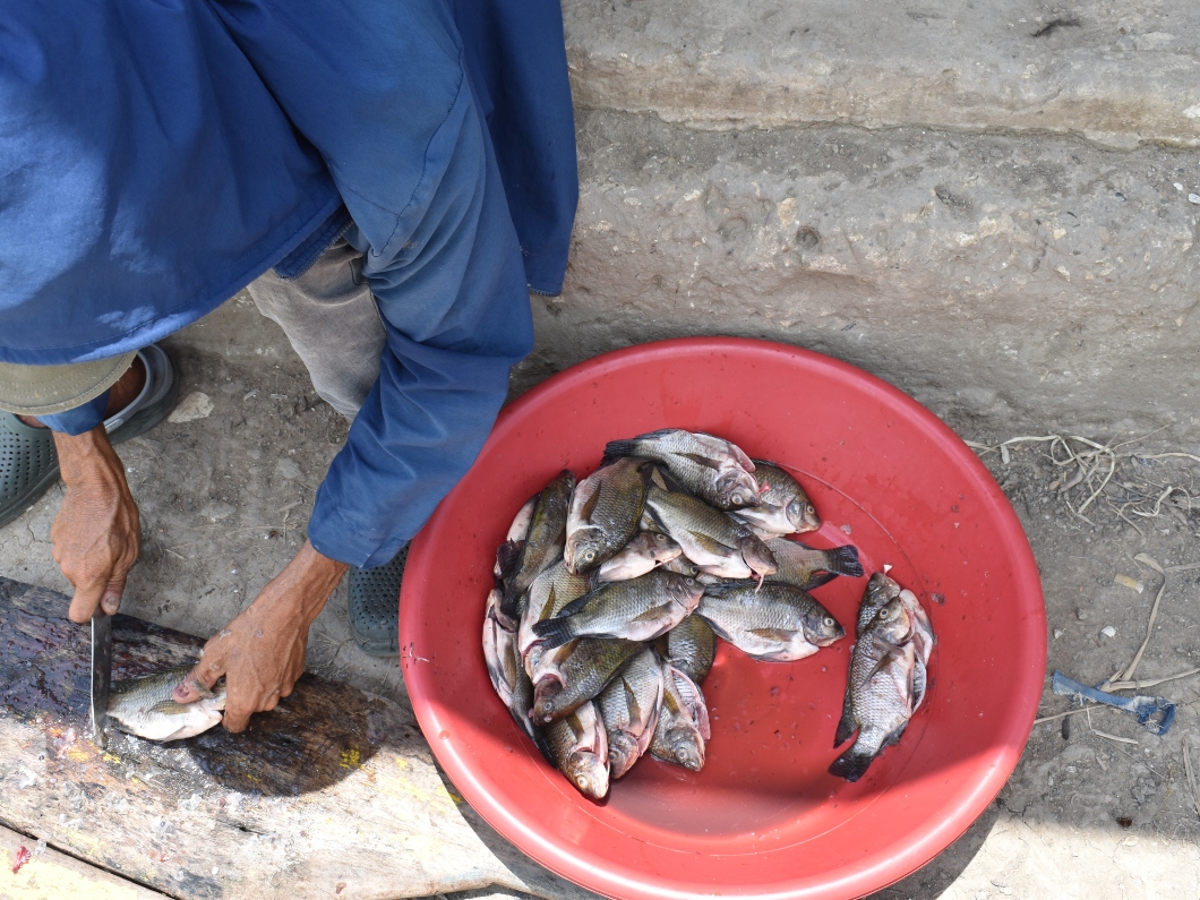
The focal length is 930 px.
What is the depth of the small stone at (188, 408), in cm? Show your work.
Endpoints: (167, 418), (214, 407)
Real size ≈ 15.2 cm
Size in the image = √((214 - 167)² + (418 - 407)²) = 48 px
Depth = focal length × real size / size in the image = 930 × 15.2 / 48 = 294.5 cm
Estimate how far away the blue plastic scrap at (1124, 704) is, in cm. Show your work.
Endpoints: (1054, 673), (1173, 722)
Real size ≈ 32.3 cm
Size in the image = √((1173 - 1054)² + (722 - 673)²) = 129 px
Depth = focal length × real size / size in the image = 930 × 32.3 / 129 = 232.9 cm
